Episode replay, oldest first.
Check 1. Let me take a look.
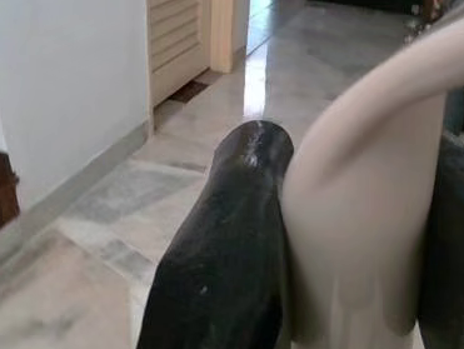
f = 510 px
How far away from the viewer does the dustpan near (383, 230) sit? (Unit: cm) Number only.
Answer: 6.4
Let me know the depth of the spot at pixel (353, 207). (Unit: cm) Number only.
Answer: 6.3
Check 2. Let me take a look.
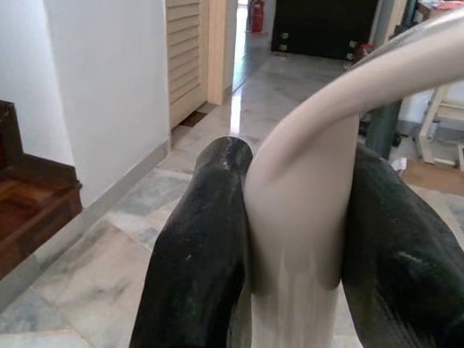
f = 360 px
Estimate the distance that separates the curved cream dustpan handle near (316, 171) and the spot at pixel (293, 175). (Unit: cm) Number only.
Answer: 0.4
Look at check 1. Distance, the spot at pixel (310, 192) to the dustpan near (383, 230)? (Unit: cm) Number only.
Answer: 1.1
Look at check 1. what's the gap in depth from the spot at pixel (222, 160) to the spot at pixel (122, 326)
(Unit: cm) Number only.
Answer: 95.8
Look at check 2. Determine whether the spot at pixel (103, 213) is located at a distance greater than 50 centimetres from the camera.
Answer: Yes
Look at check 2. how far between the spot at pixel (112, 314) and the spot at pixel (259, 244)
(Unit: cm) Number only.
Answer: 99.4
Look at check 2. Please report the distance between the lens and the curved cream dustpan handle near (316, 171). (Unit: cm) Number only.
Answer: 6.1
